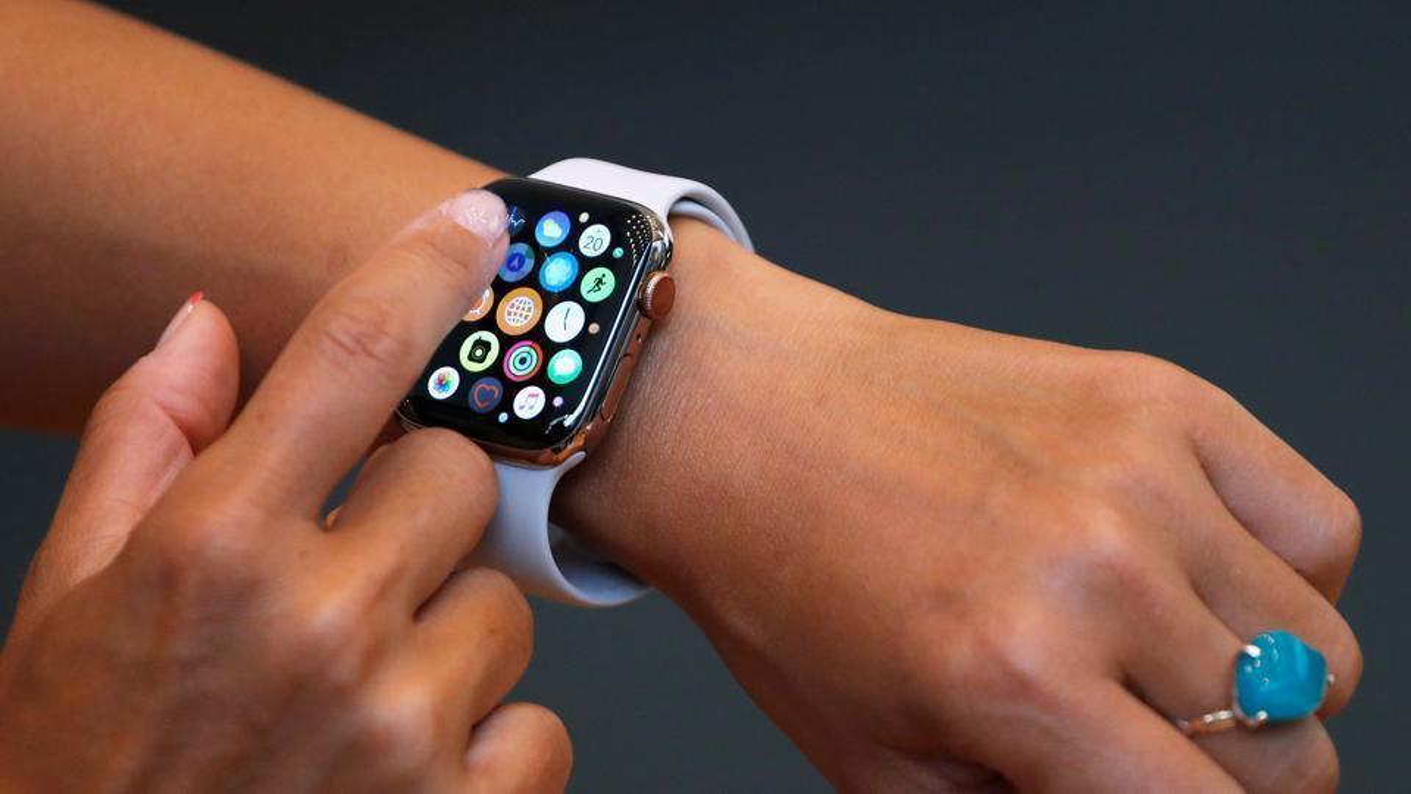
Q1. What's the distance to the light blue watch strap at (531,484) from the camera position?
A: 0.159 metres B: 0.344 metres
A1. B

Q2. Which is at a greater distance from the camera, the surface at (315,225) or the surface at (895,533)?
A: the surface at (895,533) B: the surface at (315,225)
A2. B

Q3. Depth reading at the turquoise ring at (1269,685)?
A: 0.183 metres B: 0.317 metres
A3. B

